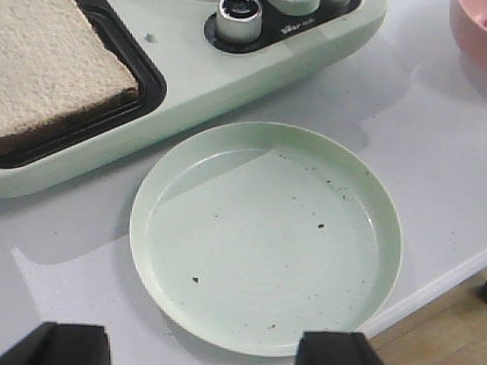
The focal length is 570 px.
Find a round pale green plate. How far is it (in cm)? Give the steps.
Pixel: (266, 232)
Opposite edges: (143, 283), (383, 191)
Apparent size = sqrt((383 - 143)^2 + (283 - 191)^2) = 257 px
True size ≈ 18.2 cm
Depth = focal length * true size / apparent size = 570 * 18.2 / 257 = 40.4 cm
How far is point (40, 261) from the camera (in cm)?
39.6
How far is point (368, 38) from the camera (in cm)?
45.5
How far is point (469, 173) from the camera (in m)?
0.440
